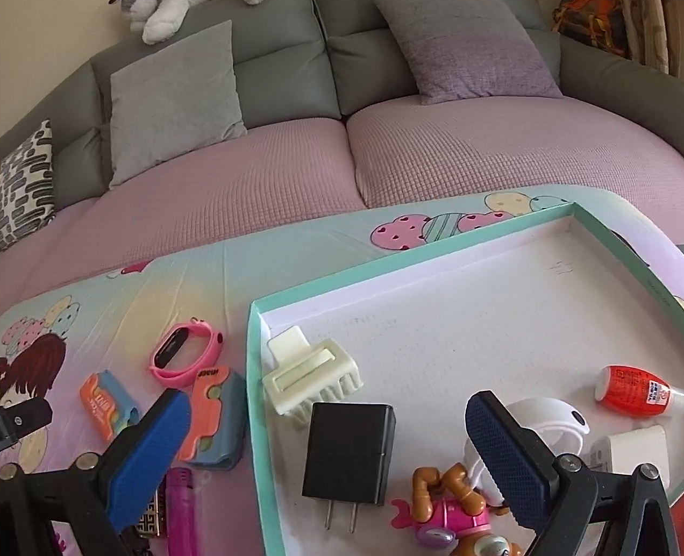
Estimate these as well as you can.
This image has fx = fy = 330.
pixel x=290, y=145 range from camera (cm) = 60.2
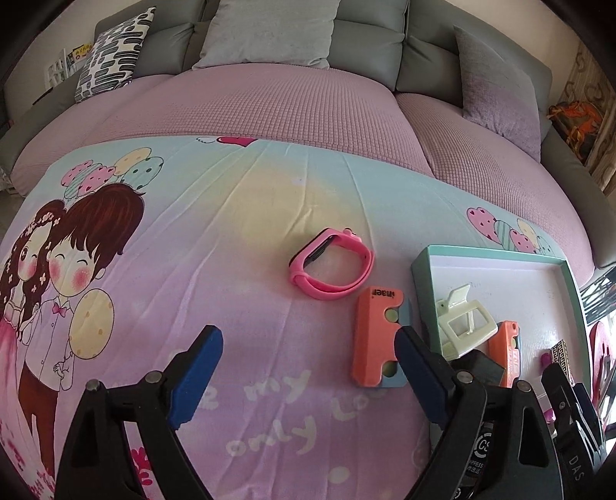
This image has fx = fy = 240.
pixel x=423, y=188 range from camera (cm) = 25.8
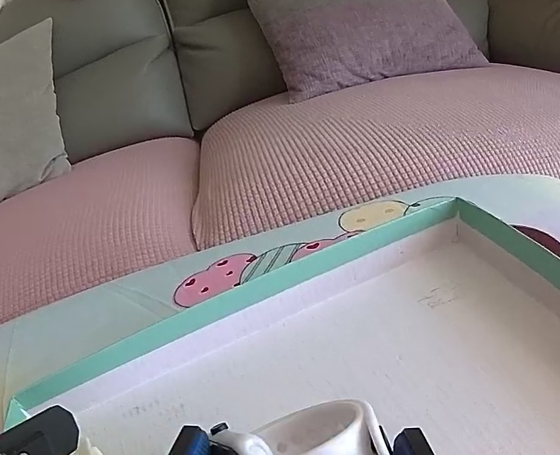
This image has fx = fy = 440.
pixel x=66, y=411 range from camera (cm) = 14.3
